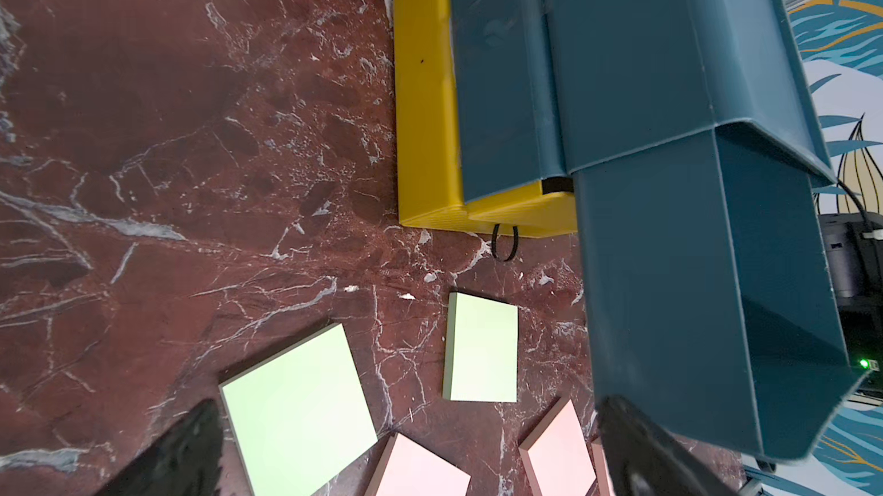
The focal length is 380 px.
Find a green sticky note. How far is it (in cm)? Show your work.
Location: (295, 402)
Edges: (238, 447), (366, 406)
Apparent span = sqrt((366 - 238)^2 + (447 - 406)^2) = 134 px
Physical span: about 7.9 cm
Depth = focal length * physical span / apparent span = 380 * 7.9 / 134 = 22.4 cm
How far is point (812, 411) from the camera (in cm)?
15.7
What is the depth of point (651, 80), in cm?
16.3
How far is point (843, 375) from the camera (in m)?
0.208
